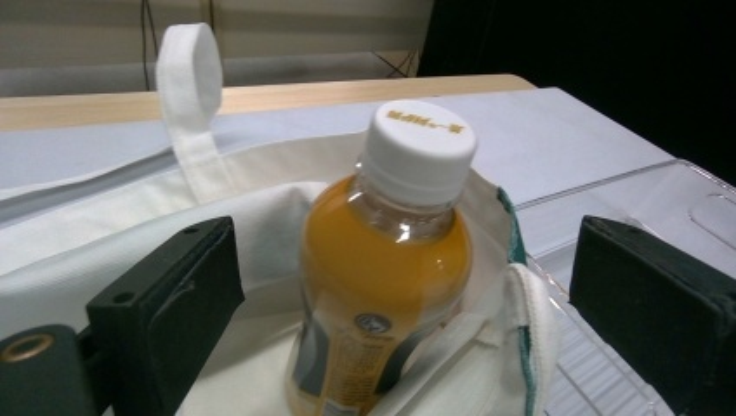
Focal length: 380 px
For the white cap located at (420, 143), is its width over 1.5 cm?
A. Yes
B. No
A.
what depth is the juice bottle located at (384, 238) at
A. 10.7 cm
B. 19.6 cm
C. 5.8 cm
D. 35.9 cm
A.
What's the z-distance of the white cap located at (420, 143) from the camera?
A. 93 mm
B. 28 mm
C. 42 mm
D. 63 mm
A.
